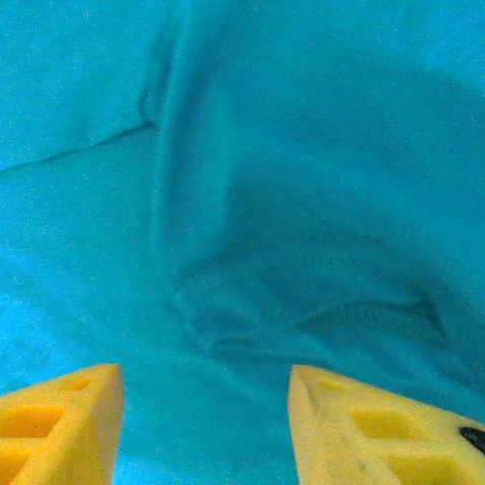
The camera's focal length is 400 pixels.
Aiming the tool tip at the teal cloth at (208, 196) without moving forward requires 0.0 cm right and 3.5 cm up.
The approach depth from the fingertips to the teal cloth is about 3.4 cm.
